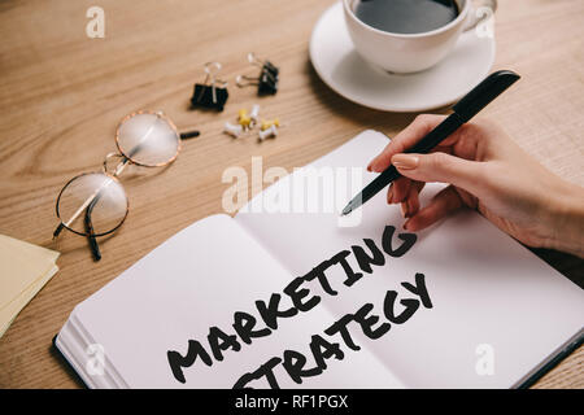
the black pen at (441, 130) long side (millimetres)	132
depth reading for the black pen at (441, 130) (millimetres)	399
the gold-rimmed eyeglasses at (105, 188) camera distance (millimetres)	445
